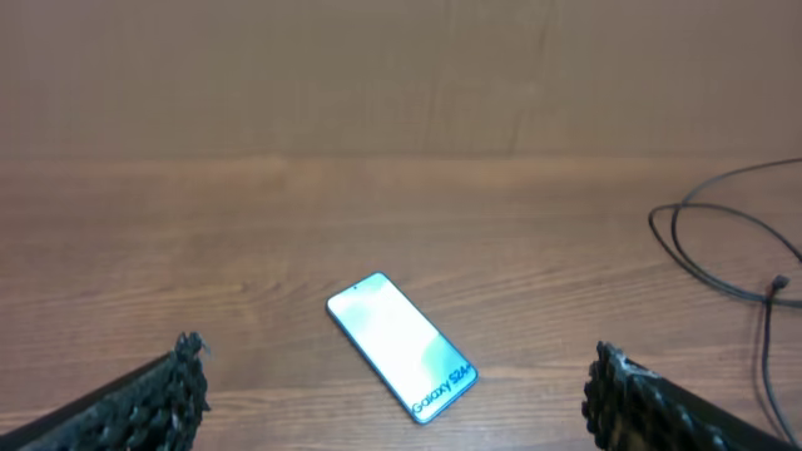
**Question:** The length of the phone at 424,370 is what (m)? Format: JSON
**Answer:** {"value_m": 0.156}

**Question:** What would you say the width of the phone at 424,370 is (m)? Format: JSON
**Answer:** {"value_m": 0.072}

**Question:** Give me the range from the camera to the phone at 424,370. Answer in m. Format: JSON
**Answer:** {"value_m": 0.376}

